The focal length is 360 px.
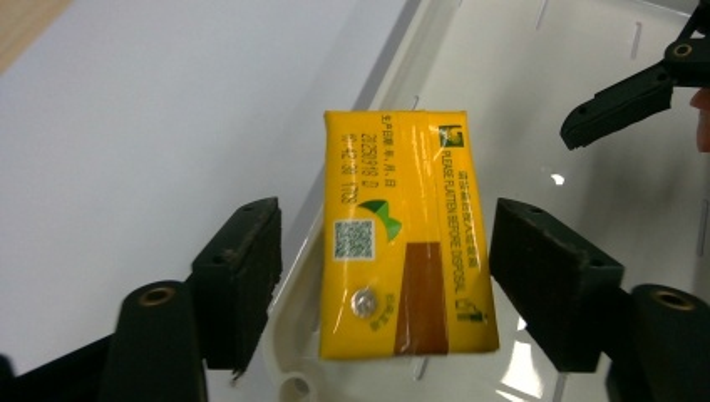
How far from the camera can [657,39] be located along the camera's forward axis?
0.25 metres

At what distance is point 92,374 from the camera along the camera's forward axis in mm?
61

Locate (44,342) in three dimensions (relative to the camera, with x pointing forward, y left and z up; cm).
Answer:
(18.3, 15.7, -7.2)

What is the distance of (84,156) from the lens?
0.723ft

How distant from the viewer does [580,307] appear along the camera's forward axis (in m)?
0.07

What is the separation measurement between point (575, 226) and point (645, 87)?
0.09 m

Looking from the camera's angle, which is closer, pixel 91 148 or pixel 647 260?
pixel 647 260

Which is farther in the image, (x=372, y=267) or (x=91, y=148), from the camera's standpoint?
(x=91, y=148)

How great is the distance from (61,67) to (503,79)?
0.967 feet

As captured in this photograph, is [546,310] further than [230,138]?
No

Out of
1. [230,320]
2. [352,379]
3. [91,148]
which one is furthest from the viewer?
[91,148]

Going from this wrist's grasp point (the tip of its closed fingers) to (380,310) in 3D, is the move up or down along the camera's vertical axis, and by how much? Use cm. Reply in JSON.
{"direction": "down", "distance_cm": 2.3}

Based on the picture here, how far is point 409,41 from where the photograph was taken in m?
0.20

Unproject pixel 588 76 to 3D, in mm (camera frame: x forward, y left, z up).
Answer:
(239, -154, 83)

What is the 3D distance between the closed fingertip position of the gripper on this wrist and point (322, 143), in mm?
125

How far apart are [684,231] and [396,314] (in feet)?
0.67

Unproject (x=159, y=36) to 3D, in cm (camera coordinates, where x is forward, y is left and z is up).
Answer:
(25.5, 13.8, 11.7)

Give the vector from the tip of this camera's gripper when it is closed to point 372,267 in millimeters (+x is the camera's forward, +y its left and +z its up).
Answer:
(-10, 5, -11)

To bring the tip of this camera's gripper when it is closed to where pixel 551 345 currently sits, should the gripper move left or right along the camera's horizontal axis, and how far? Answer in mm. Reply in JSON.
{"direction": "right", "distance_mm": 33}

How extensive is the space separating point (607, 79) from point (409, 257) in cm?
22.3

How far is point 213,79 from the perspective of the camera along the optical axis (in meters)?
0.24

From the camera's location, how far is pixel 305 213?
8.25 inches

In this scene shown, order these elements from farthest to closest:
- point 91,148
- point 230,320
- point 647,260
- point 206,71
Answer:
point 206,71 > point 91,148 > point 647,260 > point 230,320

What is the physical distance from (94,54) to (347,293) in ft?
0.86

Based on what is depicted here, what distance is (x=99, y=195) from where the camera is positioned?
212 mm

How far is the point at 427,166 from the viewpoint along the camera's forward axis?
0.12 m

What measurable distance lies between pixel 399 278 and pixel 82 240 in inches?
7.59
